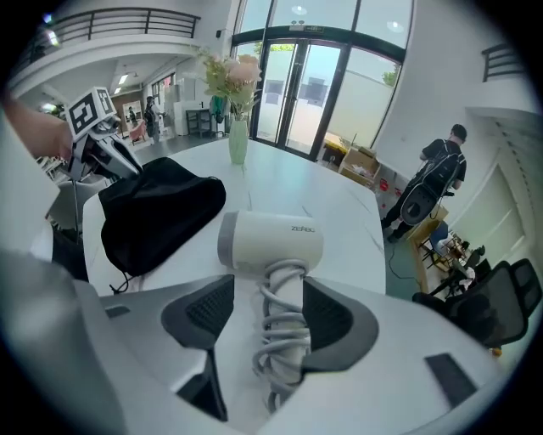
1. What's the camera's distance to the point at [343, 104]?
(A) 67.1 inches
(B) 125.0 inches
(A) 67.1 inches
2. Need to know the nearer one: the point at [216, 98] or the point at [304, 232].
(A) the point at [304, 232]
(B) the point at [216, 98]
(A) the point at [304, 232]
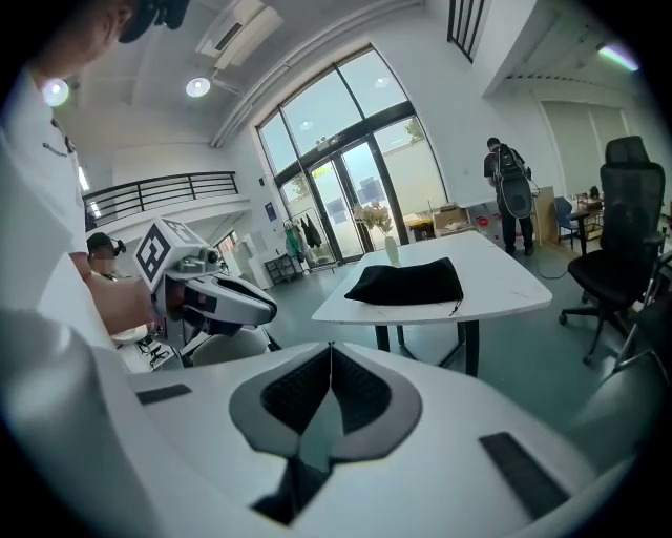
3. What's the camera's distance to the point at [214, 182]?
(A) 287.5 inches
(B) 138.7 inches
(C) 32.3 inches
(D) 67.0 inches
(B) 138.7 inches
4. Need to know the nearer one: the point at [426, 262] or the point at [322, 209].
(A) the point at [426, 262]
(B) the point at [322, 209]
(A) the point at [426, 262]
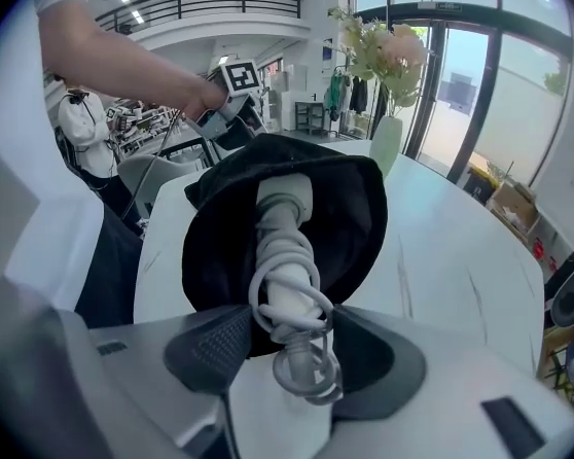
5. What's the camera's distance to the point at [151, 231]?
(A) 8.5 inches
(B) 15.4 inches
(A) 8.5 inches
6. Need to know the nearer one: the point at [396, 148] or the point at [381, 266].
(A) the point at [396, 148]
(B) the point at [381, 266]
(B) the point at [381, 266]
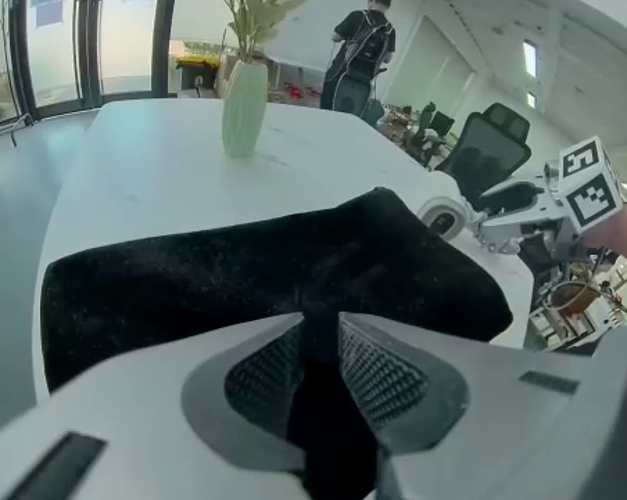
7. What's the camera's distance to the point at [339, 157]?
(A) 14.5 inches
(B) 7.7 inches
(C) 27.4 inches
(A) 14.5 inches
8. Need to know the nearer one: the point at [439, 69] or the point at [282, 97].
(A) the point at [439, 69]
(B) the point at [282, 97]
(B) the point at [282, 97]
